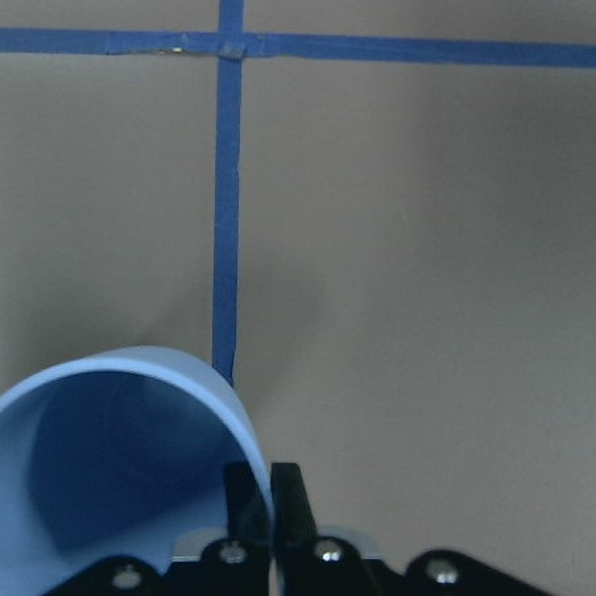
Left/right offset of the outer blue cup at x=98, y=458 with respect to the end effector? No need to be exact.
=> left by 6 centimeters
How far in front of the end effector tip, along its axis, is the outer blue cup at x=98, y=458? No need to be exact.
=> roughly 7 centimeters
